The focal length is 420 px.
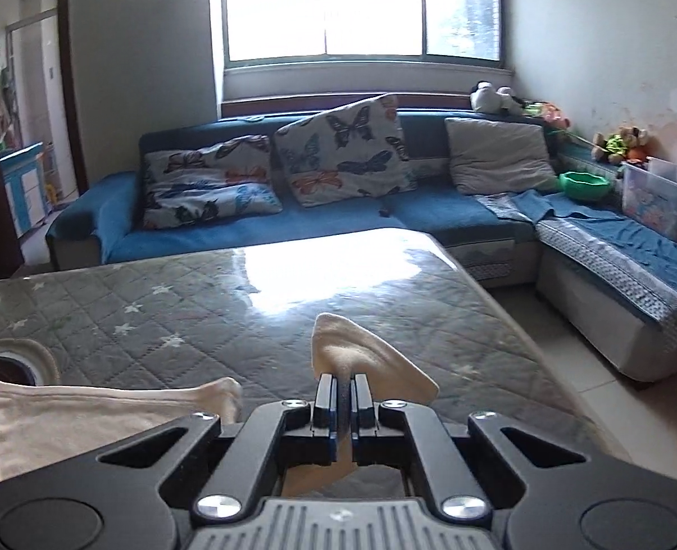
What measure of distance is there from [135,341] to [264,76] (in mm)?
2449

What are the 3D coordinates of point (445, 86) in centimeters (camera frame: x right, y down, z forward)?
(73.9, -131.3, 264.3)

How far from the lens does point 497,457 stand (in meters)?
0.07

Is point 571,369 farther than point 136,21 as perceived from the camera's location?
No

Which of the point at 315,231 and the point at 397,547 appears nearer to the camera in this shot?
the point at 397,547

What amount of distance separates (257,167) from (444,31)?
6.089ft

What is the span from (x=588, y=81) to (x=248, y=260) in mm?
2382

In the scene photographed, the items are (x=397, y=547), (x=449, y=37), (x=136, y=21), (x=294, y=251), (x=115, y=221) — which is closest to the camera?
(x=397, y=547)

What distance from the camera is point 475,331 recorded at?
1.307ft

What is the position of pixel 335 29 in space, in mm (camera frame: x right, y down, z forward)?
(-21, -1663, 2488)

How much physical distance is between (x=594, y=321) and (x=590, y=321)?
1.5 cm

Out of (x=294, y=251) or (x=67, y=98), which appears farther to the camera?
(x=67, y=98)

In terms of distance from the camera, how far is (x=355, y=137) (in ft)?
6.17

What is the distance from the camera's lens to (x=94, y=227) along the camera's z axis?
4.120ft

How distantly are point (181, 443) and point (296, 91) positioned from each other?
8.925 ft

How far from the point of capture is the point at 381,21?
8.214 feet

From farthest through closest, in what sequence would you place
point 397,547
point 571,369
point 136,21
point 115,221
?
1. point 136,21
2. point 115,221
3. point 571,369
4. point 397,547

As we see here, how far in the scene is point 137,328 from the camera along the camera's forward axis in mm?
419

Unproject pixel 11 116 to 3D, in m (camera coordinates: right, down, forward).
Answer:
(-3.052, -1.500, 2.809)

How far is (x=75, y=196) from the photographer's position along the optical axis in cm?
368.5

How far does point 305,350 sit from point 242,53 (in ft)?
8.74

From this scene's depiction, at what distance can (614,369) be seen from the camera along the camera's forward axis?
48.58 inches

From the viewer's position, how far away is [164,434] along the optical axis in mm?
80
